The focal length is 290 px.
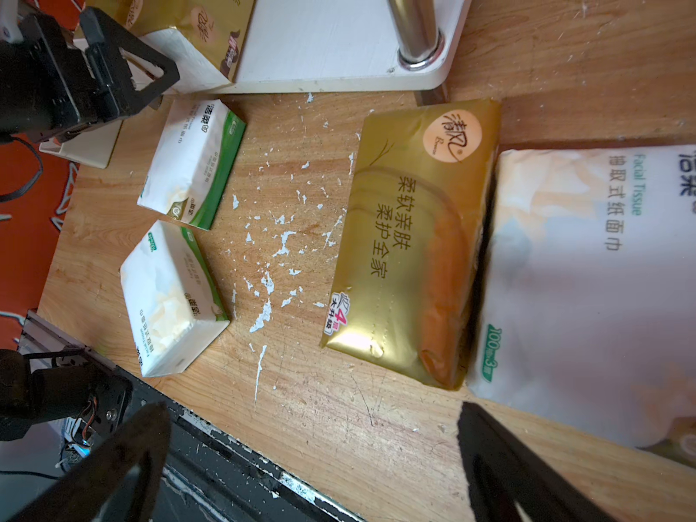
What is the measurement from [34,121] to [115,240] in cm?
28.9

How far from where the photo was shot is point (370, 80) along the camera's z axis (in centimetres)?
22.1

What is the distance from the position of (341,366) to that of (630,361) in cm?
17.6

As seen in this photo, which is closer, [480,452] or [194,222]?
[480,452]

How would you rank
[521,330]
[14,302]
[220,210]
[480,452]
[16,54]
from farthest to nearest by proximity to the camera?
[14,302] → [220,210] → [16,54] → [521,330] → [480,452]

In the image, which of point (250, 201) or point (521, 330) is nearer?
point (521, 330)

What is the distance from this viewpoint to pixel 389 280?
0.171 m

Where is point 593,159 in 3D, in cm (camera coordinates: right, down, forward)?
(12.5, -4.9, 16.4)

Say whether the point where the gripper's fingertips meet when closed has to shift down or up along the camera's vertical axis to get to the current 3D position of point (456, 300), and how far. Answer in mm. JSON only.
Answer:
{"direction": "up", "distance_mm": 29}

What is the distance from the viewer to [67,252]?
50.4 centimetres

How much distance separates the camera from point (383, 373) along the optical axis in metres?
0.240

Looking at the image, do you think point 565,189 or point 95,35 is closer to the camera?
point 565,189

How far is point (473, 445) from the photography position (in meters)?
0.094

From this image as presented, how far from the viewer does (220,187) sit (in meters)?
0.346

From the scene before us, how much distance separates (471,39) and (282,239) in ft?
0.786

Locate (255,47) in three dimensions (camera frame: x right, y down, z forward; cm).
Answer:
(-9.3, -20.0, 27.9)

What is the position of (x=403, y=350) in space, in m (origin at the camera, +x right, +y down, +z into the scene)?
(0.029, 0.045, 0.162)

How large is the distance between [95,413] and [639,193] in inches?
22.35

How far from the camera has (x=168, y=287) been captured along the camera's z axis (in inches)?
11.09

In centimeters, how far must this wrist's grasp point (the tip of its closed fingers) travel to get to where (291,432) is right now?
19.4

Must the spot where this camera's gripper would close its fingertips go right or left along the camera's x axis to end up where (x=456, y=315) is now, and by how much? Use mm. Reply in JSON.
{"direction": "right", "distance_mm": 67}

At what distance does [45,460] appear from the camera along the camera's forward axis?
40.6 centimetres

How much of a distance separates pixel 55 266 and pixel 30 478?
0.333m

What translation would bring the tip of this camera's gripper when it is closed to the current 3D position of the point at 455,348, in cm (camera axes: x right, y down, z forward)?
(6.7, -0.5, 7.1)

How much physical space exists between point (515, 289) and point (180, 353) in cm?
29.9

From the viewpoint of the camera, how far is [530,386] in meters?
0.156

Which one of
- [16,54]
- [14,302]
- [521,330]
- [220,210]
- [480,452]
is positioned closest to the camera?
[480,452]
